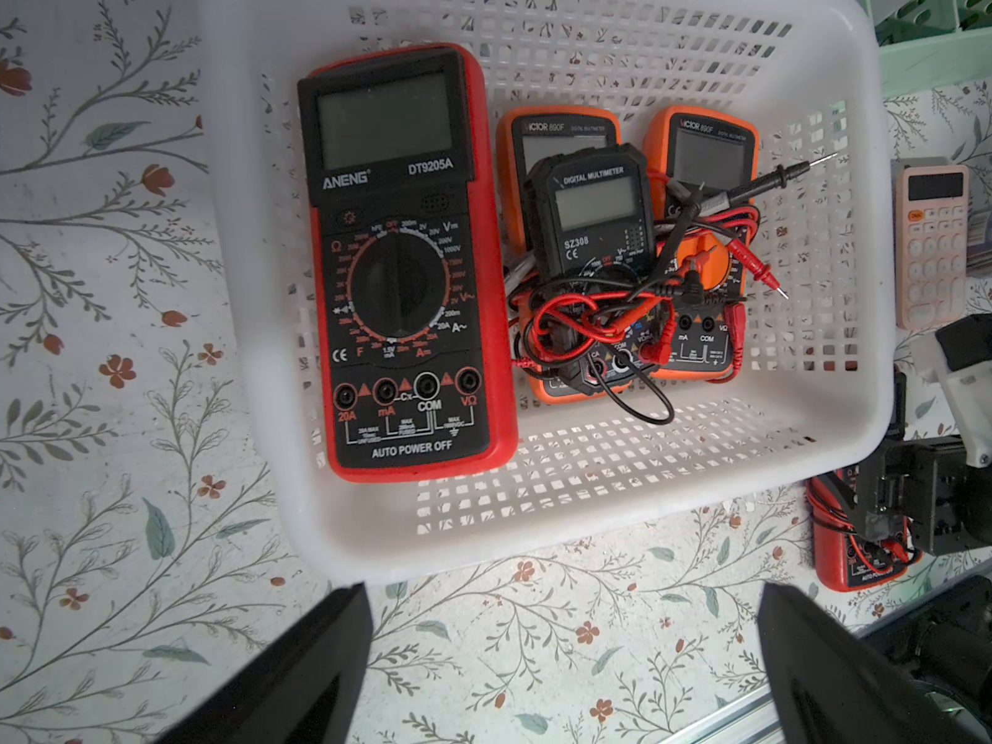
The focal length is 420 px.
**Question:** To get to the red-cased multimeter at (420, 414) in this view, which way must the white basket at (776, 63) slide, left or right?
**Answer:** Left.

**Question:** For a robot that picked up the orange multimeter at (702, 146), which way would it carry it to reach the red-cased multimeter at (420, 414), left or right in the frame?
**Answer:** Left.

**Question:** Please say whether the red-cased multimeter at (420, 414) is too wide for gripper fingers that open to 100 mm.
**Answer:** No.

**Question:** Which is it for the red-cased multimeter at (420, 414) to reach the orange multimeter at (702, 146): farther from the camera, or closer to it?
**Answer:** Farther.

